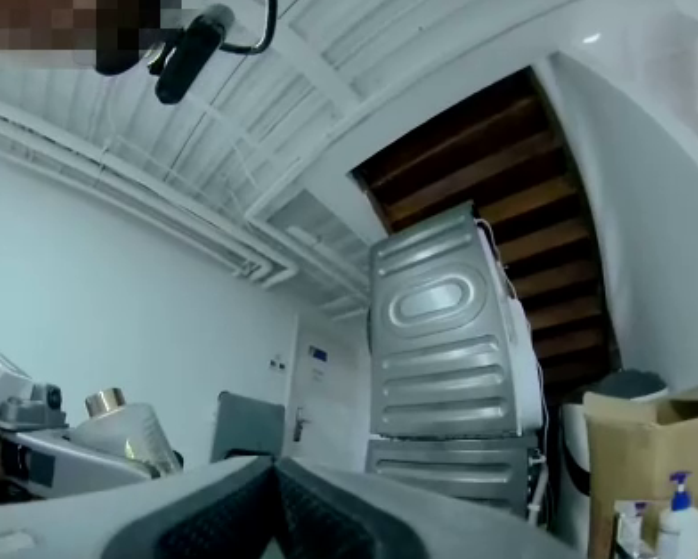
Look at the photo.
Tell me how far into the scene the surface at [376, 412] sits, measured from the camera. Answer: Around 88.8cm.
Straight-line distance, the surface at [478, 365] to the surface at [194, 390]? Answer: Around 184.2cm.
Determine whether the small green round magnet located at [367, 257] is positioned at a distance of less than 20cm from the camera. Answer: Not found.
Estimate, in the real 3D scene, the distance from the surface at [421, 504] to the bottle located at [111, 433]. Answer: Around 17.3cm.
